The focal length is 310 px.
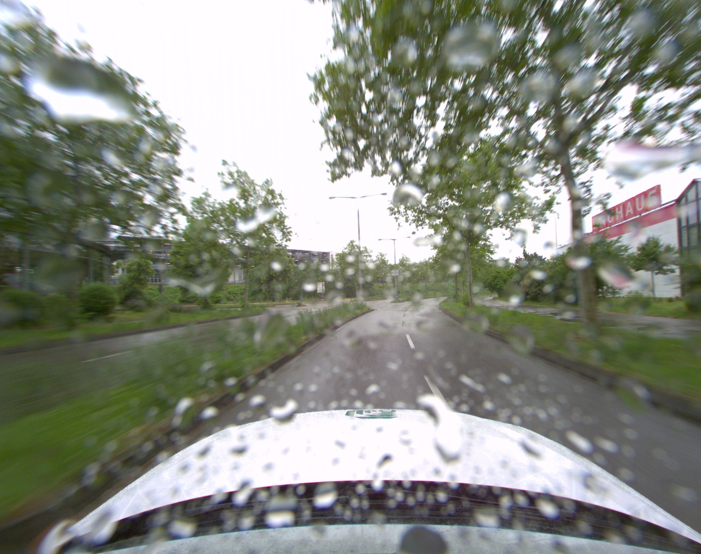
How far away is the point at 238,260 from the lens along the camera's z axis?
28238mm

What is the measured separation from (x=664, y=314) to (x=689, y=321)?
6.79 ft

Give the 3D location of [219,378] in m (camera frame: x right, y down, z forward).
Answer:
(-1.93, 1.49, 4.63)

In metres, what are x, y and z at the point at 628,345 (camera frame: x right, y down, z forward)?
(5.69, 1.38, 5.96)

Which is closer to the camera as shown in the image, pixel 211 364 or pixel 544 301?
pixel 211 364

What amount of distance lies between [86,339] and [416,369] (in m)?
11.5

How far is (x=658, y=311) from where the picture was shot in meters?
13.6

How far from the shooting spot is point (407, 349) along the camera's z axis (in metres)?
8.34

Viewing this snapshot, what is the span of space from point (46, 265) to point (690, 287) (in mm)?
47343

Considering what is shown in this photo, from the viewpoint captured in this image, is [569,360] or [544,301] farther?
[544,301]

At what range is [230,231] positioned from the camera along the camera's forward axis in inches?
938

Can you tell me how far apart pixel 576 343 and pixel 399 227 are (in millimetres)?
17423

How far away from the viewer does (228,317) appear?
20.2m

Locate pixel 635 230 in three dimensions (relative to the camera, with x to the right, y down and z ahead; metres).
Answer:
(32.59, -5.25, 33.97)

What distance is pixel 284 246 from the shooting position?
1143 inches

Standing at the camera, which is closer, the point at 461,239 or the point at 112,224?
the point at 112,224

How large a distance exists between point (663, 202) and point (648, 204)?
1953 mm

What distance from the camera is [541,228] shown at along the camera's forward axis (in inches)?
831

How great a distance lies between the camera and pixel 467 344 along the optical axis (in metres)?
9.03

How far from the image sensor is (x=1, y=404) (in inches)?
133

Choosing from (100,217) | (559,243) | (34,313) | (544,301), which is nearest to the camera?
(100,217)

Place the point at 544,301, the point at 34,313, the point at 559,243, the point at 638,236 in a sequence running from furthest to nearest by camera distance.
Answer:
the point at 559,243, the point at 638,236, the point at 544,301, the point at 34,313

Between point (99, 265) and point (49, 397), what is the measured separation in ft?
92.1
